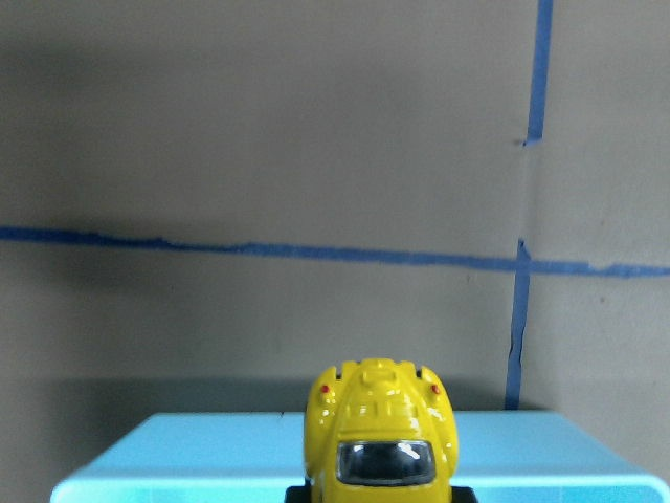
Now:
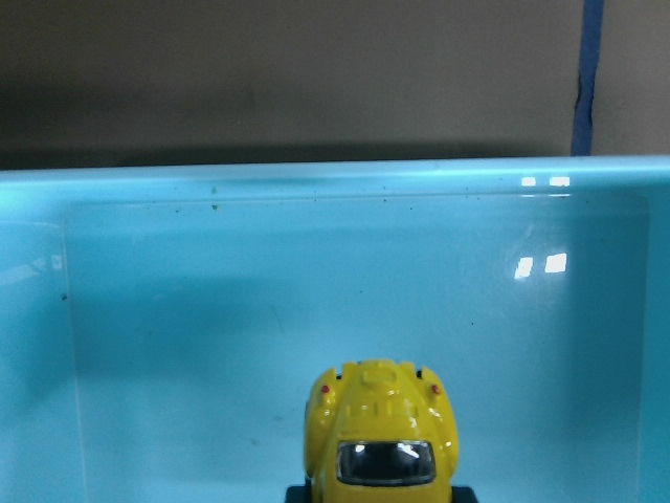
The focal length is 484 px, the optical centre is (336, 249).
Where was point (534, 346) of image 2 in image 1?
out of view
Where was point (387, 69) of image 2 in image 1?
[373, 326]
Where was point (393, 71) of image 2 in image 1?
[376, 328]
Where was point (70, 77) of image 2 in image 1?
[148, 328]
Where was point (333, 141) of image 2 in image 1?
hidden
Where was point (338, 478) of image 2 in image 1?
moved
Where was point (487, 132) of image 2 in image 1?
[444, 371]
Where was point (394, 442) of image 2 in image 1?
moved
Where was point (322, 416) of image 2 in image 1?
moved
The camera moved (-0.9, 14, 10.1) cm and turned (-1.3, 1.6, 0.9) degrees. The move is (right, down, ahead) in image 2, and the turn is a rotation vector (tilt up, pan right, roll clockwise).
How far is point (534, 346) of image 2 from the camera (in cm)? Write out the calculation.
Match in image 1: out of view, so can't triangulate
Depth by eye: about 26.2 cm
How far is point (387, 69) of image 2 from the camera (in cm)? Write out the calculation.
Match in image 1: (373, 326)
Lens distortion: small
With the camera's turn undone = (373, 326) rotated by (1.3, -1.6, -0.9) degrees = (360, 314)
Disparity in y = 314 - 69 = 245 px
Pixels from centre = 314 - 249 = 65 px
Depth = (focal length * move down - pixels from centre * move ahead) / disparity = (484 * 14 - 65 * 10.1) / 245 = (6776 - 656.5) / 245 = 6119.5 / 245 = 25.0 cm
